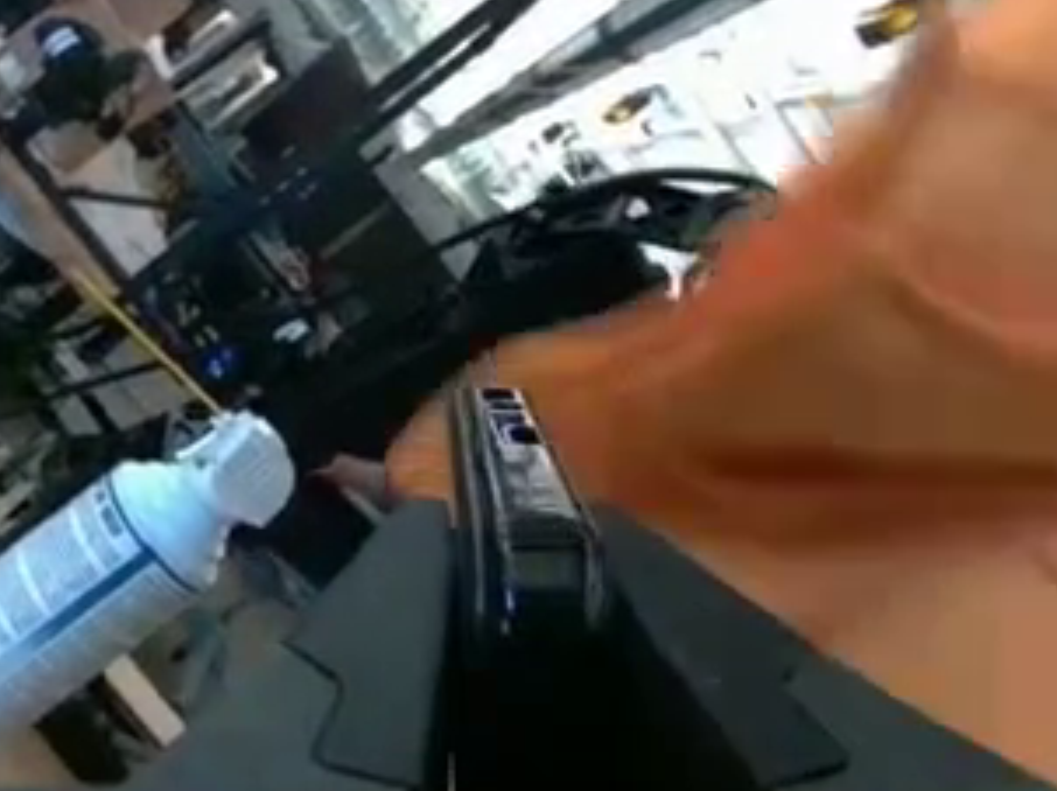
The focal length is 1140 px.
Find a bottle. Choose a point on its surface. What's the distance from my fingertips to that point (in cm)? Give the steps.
Where the fingertips would meet: at (498, 554), depth ≈ 11.0 cm
Bottle: at (117, 558), depth ≈ 47.0 cm
Forward = object depth − fingertip depth = 47.0 − 11.0 = 36.0 cm
Right of the fingertips ≈ -12.4 cm
Down from the fingertips ≈ 6.5 cm
Total distance = √(forward² + right² + down²) = √(36.0² + (-12.4)² + 6.5²) = 38.6 cm
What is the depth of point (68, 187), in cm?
233.8
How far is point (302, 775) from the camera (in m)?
0.058
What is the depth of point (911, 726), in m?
0.064
